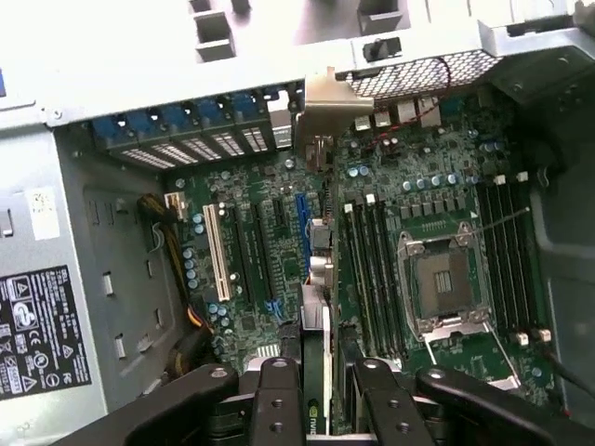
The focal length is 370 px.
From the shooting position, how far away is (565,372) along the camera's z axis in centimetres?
31.7

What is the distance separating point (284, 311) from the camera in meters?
0.332

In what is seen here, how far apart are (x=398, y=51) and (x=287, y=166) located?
0.162 m

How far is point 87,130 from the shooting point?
21.9 cm

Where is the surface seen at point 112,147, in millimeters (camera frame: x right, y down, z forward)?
(-113, -49, 223)

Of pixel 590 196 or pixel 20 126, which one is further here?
pixel 590 196

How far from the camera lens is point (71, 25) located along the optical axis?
342 mm

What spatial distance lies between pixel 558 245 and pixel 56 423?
1.252 ft

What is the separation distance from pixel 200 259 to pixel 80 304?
0.473 feet

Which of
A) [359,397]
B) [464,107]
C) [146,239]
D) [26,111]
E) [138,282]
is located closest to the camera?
[359,397]

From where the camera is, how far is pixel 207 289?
1.081 feet

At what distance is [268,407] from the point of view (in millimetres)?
81

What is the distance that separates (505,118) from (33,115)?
0.357 m

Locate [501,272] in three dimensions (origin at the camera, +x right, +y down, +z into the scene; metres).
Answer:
(0.187, 0.041, 0.331)

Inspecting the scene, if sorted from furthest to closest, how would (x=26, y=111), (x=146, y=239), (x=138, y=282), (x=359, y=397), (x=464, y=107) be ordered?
(x=464, y=107)
(x=146, y=239)
(x=138, y=282)
(x=26, y=111)
(x=359, y=397)

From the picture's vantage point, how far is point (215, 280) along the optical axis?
33.1cm

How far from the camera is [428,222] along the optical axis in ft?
1.086

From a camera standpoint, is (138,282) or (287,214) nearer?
(138,282)

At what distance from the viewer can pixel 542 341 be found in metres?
0.321

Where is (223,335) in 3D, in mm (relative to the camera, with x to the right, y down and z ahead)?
(-66, 99, 332)

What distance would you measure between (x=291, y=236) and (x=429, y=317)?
0.145 m

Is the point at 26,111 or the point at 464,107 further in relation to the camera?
the point at 464,107

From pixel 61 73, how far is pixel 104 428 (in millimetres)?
373
